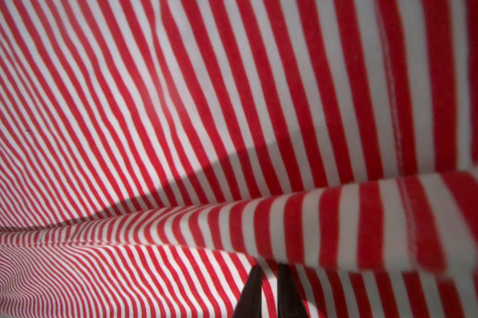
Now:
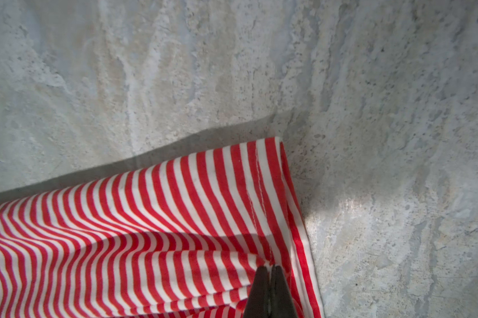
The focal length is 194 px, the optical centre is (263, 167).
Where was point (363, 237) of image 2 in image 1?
out of view
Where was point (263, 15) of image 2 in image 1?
out of view
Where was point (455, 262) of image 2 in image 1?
out of view
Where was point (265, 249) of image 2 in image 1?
moved
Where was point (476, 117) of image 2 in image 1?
out of view
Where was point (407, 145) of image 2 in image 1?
out of view
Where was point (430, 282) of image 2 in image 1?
out of view
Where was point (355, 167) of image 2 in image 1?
out of view
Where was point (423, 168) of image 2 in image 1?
out of view
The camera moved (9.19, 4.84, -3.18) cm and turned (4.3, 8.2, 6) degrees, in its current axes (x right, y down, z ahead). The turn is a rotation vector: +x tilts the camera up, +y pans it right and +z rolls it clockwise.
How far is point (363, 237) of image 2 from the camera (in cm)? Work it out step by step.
In image 1: out of view, so can't triangulate
Estimated depth: about 11.7 cm
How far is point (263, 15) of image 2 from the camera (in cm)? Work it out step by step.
In image 1: out of view, so can't triangulate
Estimated depth: about 9.1 cm
